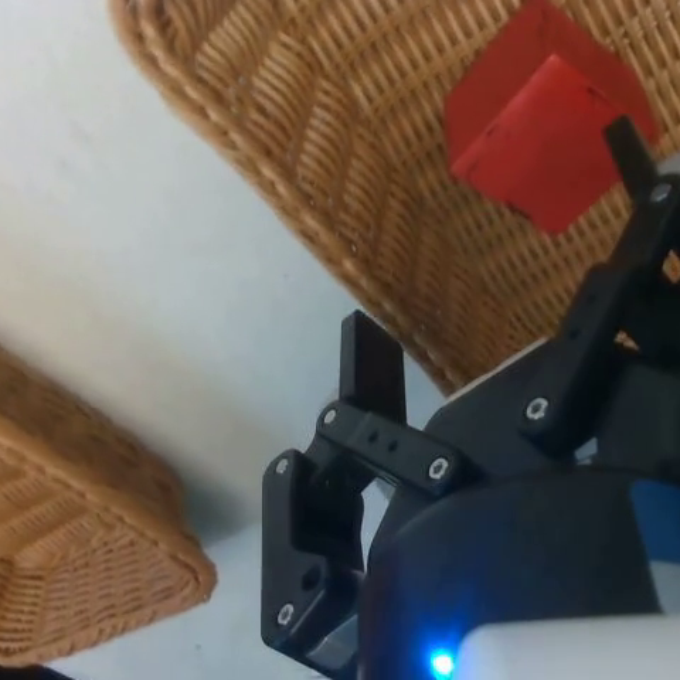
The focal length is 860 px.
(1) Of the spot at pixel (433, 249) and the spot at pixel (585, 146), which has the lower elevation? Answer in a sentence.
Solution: It's the spot at pixel (433, 249).
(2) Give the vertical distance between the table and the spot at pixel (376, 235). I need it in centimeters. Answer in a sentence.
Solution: Its height is 4.7 cm.
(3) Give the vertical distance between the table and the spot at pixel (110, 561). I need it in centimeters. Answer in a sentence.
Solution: It's 2.7 cm up.
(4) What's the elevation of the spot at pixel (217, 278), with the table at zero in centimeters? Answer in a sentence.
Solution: Its height is 0.0 cm.
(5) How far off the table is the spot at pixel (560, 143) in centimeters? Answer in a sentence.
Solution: It's 6.3 cm up.
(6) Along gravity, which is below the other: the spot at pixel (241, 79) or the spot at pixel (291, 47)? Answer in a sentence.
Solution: The spot at pixel (291, 47) is lower.
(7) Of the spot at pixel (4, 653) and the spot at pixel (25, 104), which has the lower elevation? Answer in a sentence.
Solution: The spot at pixel (25, 104) is lower.
